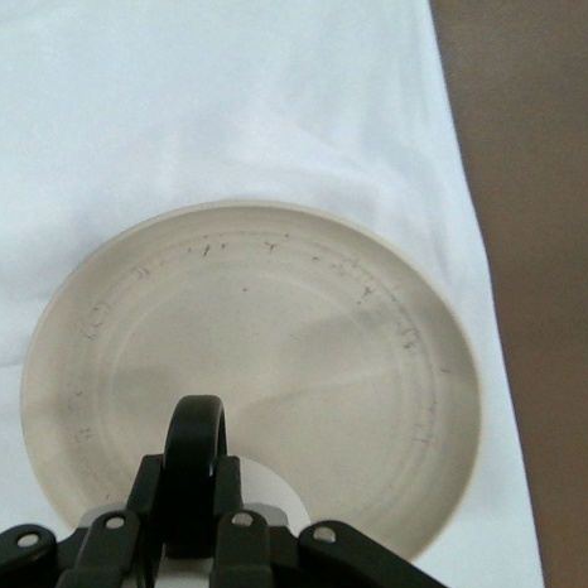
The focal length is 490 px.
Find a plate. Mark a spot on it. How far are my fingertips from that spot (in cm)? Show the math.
Where the fingertips would meet: pixel (190, 482), depth ≈ 16.4 cm
Plate: pixel (274, 308), depth ≈ 24.6 cm
Ahead = object depth - fingertip depth = 24.6 - 16.4 = 8.2 cm
Right of the fingertips ≈ 3.7 cm
Down from the fingertips ≈ -5.8 cm
Straight-line distance = √(ahead² + right² + down²) = √(8.2² + 3.7² + (-5.8)²) = 10.7 cm
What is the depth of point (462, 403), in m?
0.24
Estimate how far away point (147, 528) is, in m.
0.12
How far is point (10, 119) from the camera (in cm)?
23.6
